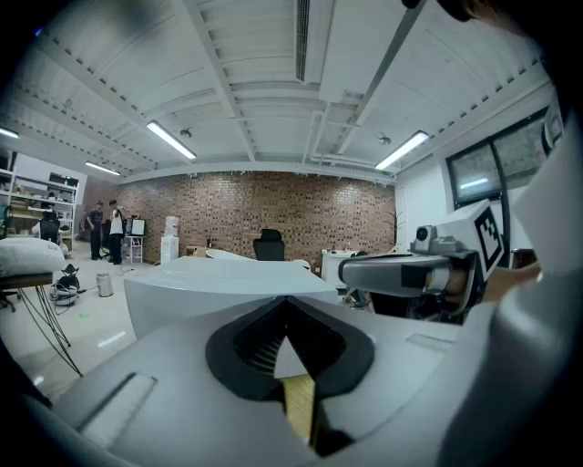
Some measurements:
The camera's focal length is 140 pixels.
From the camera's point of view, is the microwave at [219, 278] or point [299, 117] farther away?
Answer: point [299, 117]
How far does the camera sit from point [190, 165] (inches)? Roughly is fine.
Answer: about 114 in
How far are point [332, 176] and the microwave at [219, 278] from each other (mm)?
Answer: about 3206 mm
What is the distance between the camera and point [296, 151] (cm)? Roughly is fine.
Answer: about 280 cm
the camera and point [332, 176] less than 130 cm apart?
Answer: no
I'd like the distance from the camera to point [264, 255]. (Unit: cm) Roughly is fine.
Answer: about 172 cm
